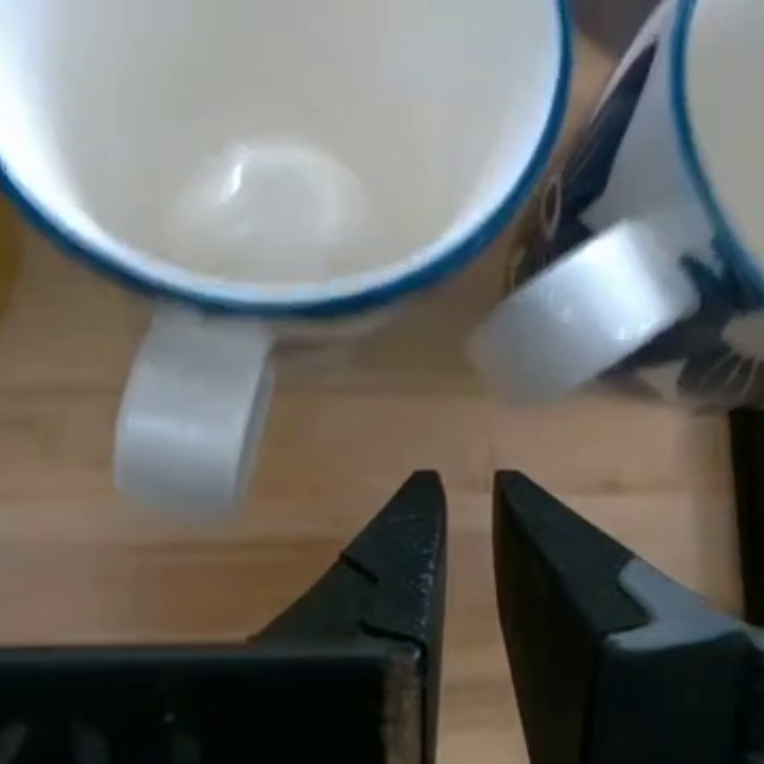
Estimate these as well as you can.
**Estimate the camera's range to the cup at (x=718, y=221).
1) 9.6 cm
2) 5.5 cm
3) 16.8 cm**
1

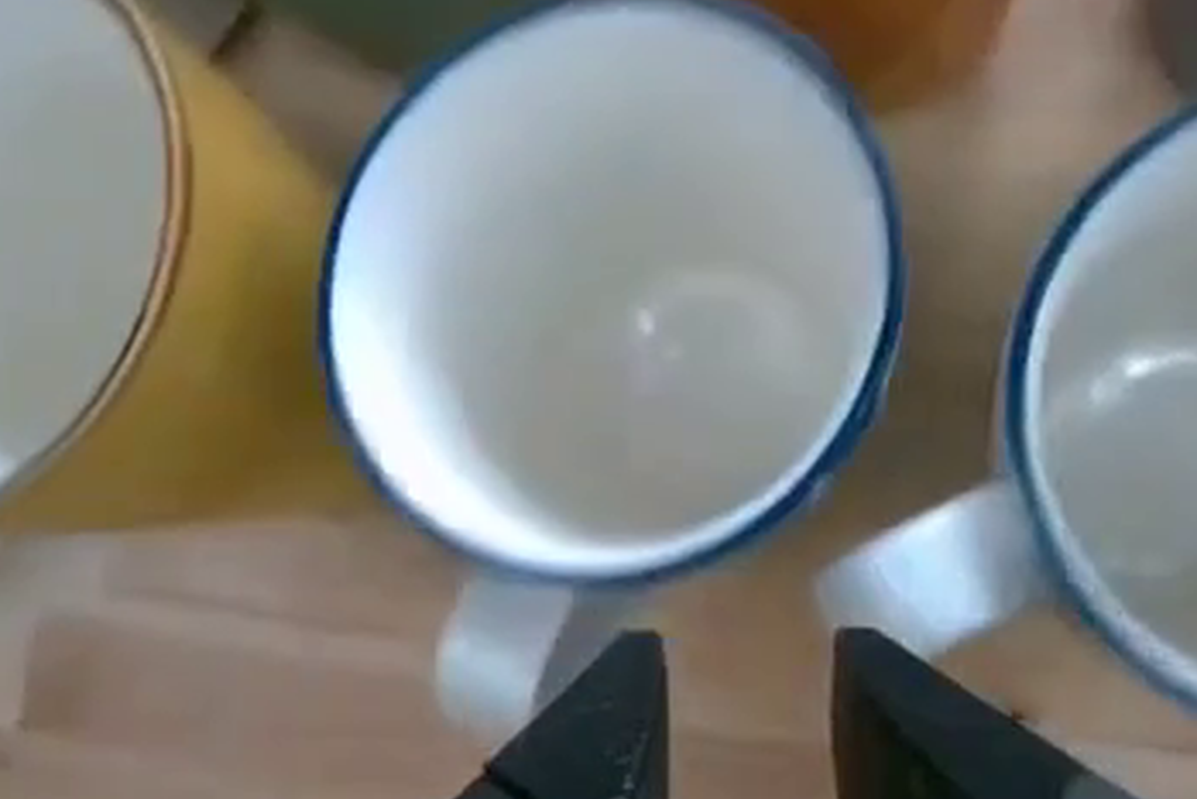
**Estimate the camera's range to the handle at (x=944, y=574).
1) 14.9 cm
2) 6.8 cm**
1

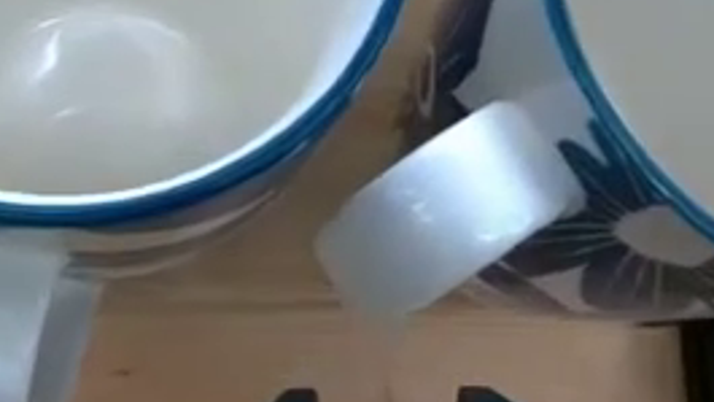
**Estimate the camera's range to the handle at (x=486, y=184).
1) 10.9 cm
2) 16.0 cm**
1

